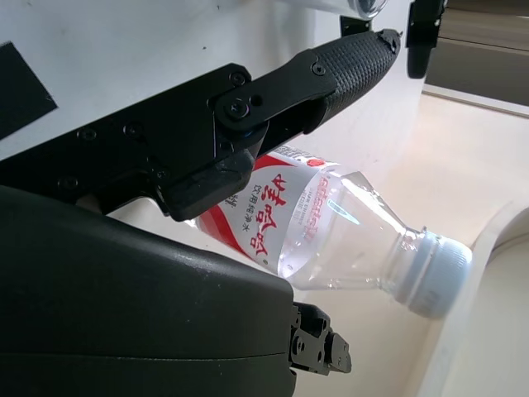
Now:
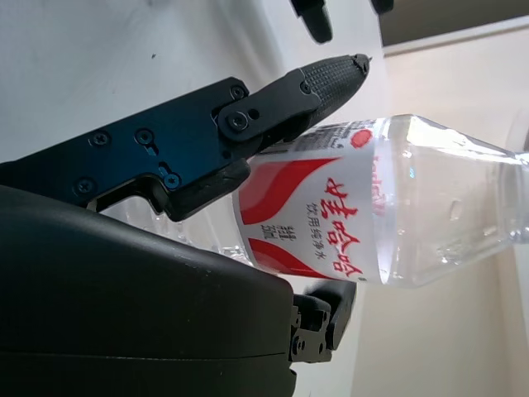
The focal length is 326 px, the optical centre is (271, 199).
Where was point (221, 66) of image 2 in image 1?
[257, 68]
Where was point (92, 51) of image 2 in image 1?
[158, 32]
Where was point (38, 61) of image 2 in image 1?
[116, 31]
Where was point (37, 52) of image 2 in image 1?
[118, 25]
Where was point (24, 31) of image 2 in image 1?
[115, 8]
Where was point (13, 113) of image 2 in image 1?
[86, 64]
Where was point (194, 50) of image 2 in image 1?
[239, 50]
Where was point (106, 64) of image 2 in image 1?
[164, 45]
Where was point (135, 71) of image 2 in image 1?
[184, 55]
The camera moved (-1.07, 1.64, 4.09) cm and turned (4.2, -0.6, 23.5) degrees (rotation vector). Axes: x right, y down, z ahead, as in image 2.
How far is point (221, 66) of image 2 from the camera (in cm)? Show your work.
Same point in image 1: (257, 68)
Lens distortion: small
Corrected for the turn = (257, 68) rotated by (-4.2, 0.6, -23.5) degrees = (216, 110)
Disparity in y = 110 - 66 = 44 px
Pixels from centre = 110 - 199 = -89 px
Depth = (focal length * move down - pixels from centre * move ahead) / disparity = (326 * 1.64 - (-89) * 4.09) / 44 = (534.64 - (-364.01)) / 44 = 898.65 / 44 = 20.4 cm
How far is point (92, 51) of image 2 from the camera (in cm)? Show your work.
Same point in image 1: (158, 32)
Lens distortion: small
Corrected for the turn = (158, 32) rotated by (-4.2, 0.6, -23.5) degrees = (114, 117)
Disparity in y = 117 - 51 = 66 px
Pixels from centre = 117 - 199 = -82 px
Depth = (focal length * move down - pixels from centre * move ahead) / disparity = (326 * 1.64 - (-82) * 4.09) / 66 = (534.64 - (-335.38)) / 66 = 870.02 / 66 = 13.2 cm
